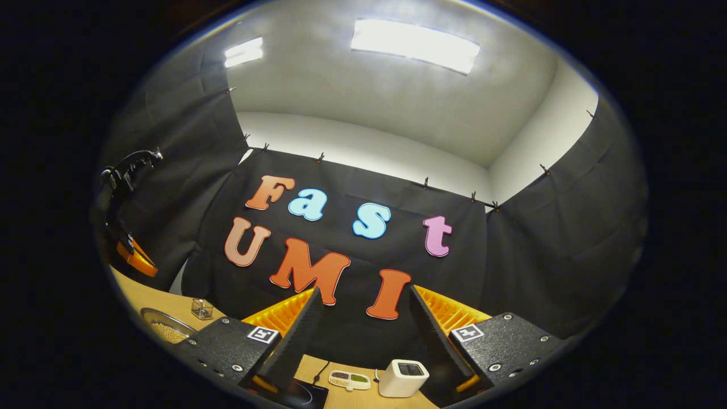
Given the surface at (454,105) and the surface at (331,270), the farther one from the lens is the surface at (454,105).
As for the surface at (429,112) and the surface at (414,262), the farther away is the surface at (429,112).
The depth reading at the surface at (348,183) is 1033 millimeters.
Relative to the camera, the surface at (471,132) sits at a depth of 1674 millimeters.
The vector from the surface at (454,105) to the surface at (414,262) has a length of 1790 millimeters.
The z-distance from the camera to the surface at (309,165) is 1114 millimeters.
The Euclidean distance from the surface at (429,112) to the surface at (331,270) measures 1954 millimeters.
